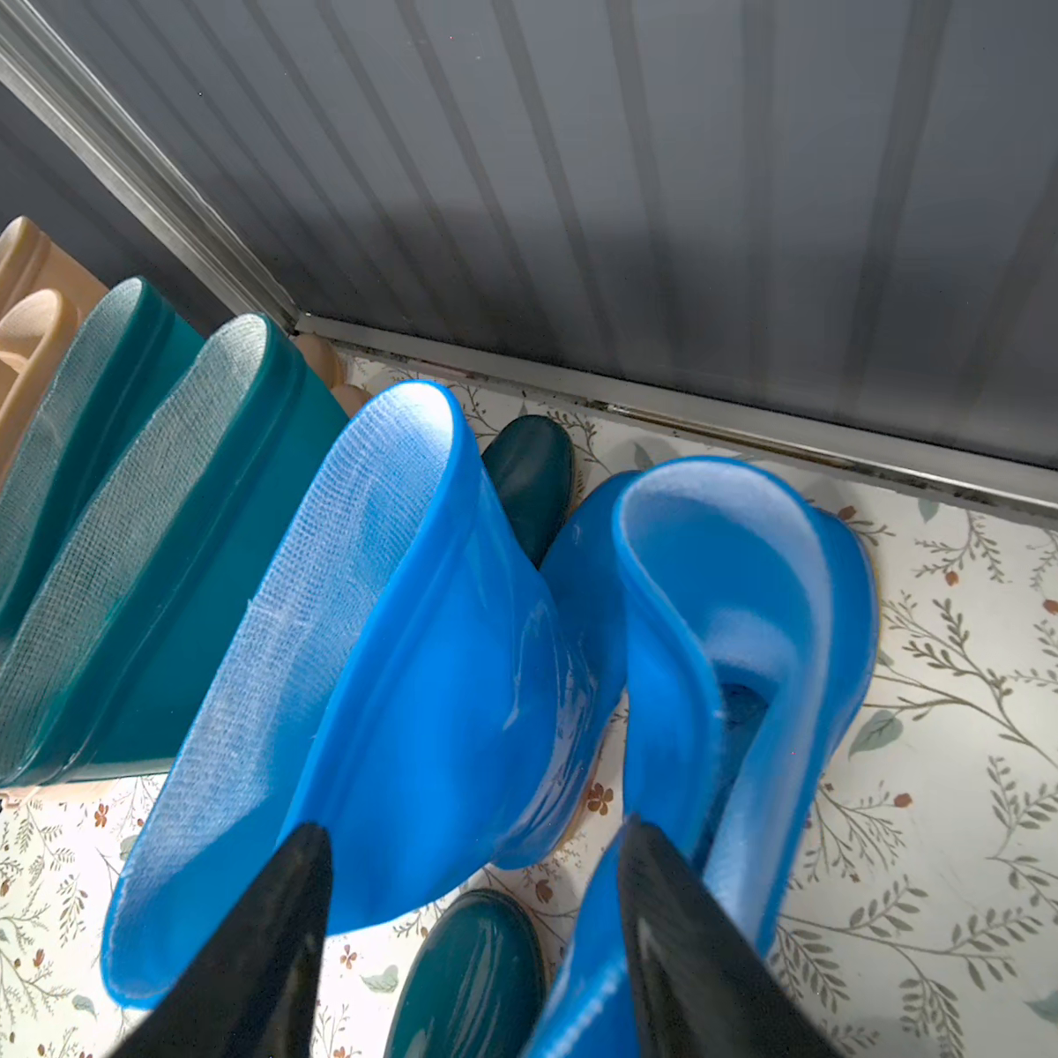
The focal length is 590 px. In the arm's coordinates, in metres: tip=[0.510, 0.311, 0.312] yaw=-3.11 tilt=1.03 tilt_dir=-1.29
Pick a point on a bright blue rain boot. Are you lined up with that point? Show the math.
Bright blue rain boot: at (398, 718)
Where the gripper would land if lowered straight down: (686, 872)
Gap right in the image ≈ -0.046 m
Gap up in the image ≈ 0.033 m
Image right, in the arm's axes = (cos(yaw), sin(yaw)) = (cos(-3.11), sin(-3.11)) = (-1.000, -0.032)
Image up, in the arm's axes = (-sin(yaw), cos(yaw)) = (0.032, -1.000)
Move = gap right · image right + gap up · image up = -0.046 · (-1.000, -0.032) + 0.033 · (0.032, -1.000) = (0.047, -0.032) m
New position = tip + move = (0.510, 0.311) + (0.047, -0.032) = (0.557, 0.279) m
Distance to move = √(0.047² + (-0.032)²) = 0.057 m
Lined up (within 0.02 m)? 0.057 ≥ 0.02, so no
